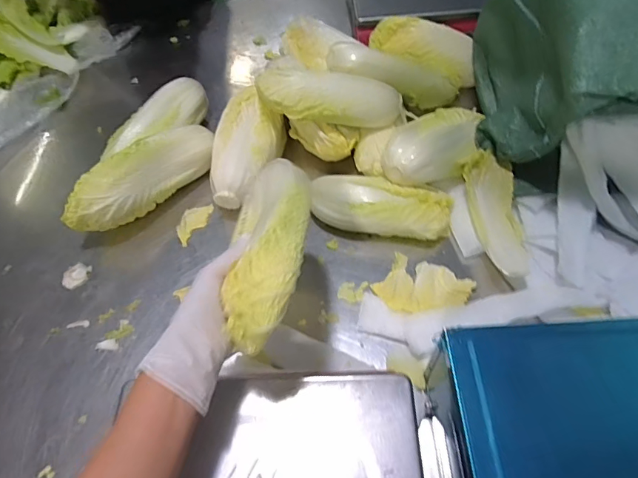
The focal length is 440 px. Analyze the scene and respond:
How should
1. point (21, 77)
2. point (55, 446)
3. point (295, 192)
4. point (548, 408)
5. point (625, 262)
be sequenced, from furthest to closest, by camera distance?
point (21, 77)
point (625, 262)
point (55, 446)
point (295, 192)
point (548, 408)

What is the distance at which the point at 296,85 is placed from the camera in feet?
2.14

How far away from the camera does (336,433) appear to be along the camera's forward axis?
0.42 meters

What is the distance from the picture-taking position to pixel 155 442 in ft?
1.07

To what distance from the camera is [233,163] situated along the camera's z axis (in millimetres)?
660

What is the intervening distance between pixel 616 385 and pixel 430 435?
0.21 m

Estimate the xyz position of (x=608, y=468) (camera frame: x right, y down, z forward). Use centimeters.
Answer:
(22.6, 17.9, 34.0)

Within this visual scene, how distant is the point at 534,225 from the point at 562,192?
5.7 cm

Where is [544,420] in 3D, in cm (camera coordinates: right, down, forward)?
(18.8, 15.1, 36.4)

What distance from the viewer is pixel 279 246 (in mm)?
381

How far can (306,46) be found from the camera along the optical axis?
797 mm

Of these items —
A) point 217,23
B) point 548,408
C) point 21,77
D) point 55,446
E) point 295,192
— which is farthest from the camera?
point 217,23

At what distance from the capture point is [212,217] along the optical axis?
0.70 metres

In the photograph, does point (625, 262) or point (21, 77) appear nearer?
point (625, 262)

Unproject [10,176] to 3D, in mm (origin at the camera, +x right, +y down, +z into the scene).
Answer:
(-581, -118, 825)

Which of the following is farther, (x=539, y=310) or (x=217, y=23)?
(x=217, y=23)

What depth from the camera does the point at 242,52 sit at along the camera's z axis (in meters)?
0.94

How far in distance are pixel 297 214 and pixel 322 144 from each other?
0.31m

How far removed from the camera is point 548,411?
368 millimetres

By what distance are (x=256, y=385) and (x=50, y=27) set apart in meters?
0.95

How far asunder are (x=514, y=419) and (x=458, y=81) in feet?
1.96

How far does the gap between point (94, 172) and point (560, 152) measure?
66.2cm

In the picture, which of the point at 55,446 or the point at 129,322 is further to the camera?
the point at 129,322
